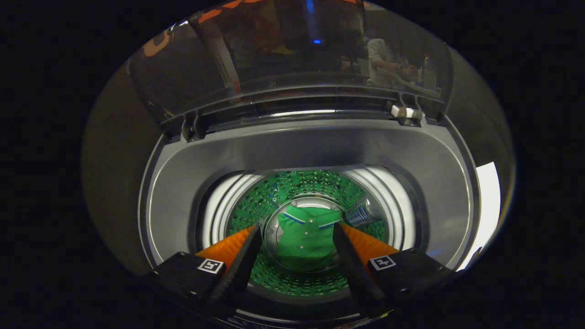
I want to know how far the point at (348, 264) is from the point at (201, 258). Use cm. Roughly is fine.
10

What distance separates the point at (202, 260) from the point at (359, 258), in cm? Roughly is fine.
11

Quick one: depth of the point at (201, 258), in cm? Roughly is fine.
7

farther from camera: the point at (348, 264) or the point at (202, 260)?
point at (348, 264)

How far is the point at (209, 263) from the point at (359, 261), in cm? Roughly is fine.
10

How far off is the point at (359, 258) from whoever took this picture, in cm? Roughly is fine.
8

